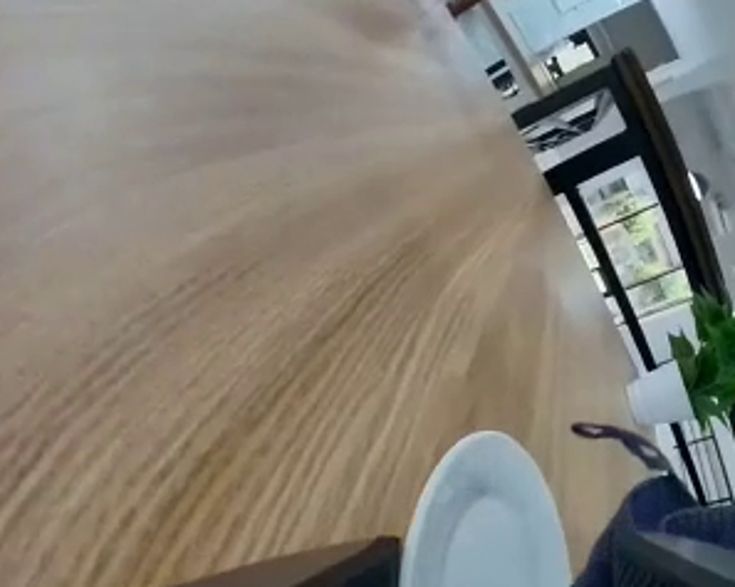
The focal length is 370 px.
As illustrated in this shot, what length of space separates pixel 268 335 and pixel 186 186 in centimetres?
5.4

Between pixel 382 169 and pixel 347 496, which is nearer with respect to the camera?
pixel 347 496

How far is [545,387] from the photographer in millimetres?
258

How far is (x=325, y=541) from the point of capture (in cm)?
10.2

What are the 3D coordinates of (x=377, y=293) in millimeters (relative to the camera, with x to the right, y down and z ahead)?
(4, 0, 170)

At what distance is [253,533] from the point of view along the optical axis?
0.091m

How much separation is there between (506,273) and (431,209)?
0.094 m

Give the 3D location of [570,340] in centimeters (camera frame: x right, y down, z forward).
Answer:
(21.2, 4.6, 35.6)

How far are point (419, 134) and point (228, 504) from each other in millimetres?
258

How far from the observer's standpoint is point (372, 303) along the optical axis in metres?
0.165

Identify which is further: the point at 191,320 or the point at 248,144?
the point at 248,144

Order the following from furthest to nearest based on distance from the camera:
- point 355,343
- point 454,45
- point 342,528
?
point 454,45 → point 355,343 → point 342,528

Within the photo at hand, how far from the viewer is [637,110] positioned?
578 mm

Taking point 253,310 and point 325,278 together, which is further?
point 325,278

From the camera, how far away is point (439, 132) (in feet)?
1.007

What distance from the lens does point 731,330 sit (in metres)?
0.369

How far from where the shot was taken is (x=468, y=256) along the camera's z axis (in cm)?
25.3

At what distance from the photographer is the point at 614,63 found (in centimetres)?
58.0

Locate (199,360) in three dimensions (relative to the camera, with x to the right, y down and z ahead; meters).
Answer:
(-0.047, 0.017, 0.106)

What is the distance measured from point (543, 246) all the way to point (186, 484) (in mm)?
428

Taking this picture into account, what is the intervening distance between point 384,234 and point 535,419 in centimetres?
15.7

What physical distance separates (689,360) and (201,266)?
2.011 ft

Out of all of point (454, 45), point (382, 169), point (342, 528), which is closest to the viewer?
point (342, 528)
